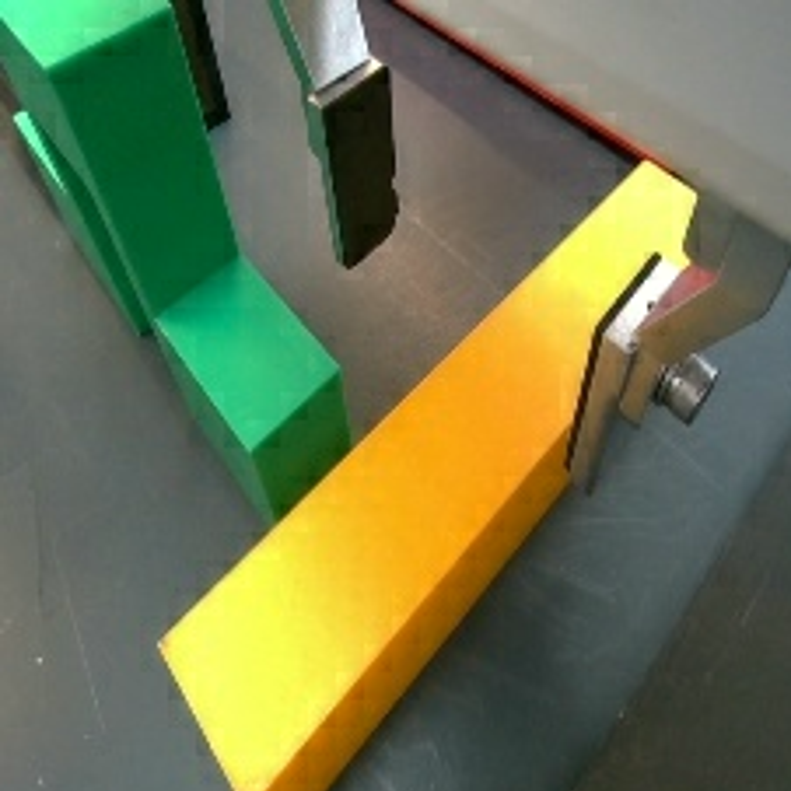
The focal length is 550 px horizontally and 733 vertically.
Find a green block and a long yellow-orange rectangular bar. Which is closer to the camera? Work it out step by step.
Green block: pixel (267, 393), depth ≈ 14.5 cm
Long yellow-orange rectangular bar: pixel (288, 663), depth ≈ 12.2 cm
Depths: 12.2 < 14.5
Answer: long yellow-orange rectangular bar
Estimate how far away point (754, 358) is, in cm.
20.9
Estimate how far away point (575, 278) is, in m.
0.175
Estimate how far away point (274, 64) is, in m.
0.303
